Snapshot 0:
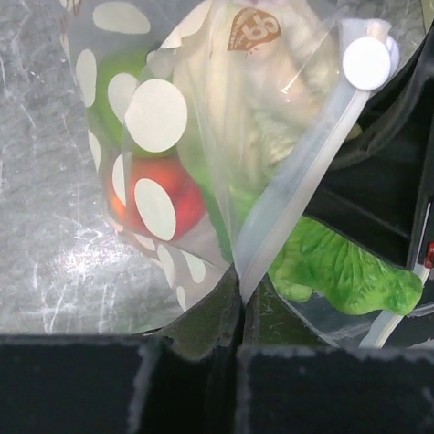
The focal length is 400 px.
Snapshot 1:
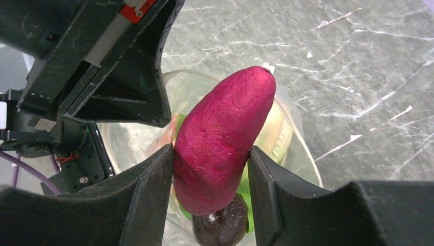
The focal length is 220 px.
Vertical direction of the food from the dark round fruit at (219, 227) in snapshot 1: up
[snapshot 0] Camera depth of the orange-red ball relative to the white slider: farther.
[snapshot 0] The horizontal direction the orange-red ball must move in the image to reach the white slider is right.
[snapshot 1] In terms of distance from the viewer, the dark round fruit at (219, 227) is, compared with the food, farther.
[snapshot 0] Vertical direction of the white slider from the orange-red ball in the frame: up
